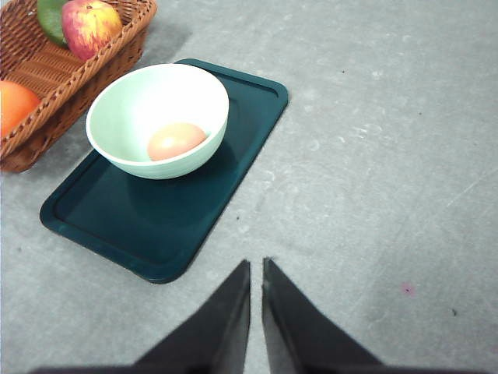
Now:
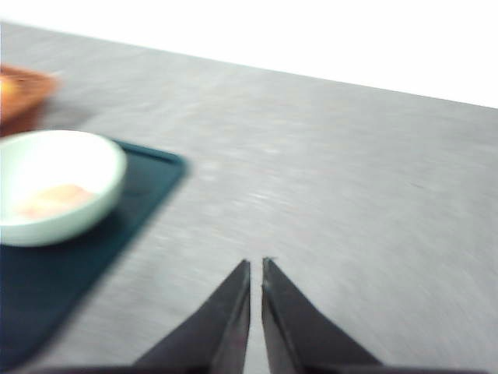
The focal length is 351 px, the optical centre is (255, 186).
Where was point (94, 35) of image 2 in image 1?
out of view
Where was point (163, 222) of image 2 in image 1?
[267, 156]
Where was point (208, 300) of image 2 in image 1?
on the gripper
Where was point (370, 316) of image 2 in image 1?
[473, 263]
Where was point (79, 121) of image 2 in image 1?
[178, 42]
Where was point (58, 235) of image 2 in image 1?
[182, 170]
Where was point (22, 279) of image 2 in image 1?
[156, 205]
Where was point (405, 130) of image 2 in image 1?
out of view
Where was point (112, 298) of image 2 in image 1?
[230, 226]
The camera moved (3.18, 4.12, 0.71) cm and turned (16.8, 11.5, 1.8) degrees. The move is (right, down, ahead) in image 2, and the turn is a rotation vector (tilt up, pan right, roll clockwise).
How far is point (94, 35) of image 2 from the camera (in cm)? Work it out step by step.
Match in image 1: out of view, so can't triangulate
Estimated depth ≈ 76.1 cm
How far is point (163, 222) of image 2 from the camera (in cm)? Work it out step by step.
Match in image 1: (267, 156)
Lens distortion: small
Without the rotation = (267, 156) rotated by (-16.8, -11.5, -1.8) degrees = (196, 261)
Disparity in y = 261 − 222 = 39 px
Pixels from centre = 261 − 186 = 75 px
Depth = (focal length × move down − pixels from centre × move ahead) ÷ disparity = (351 × 4.12 − 75 × 0.71) ÷ 39 = (1446.12 − 53.25) ÷ 39 = 1392.87 ÷ 39 = 35.7 cm
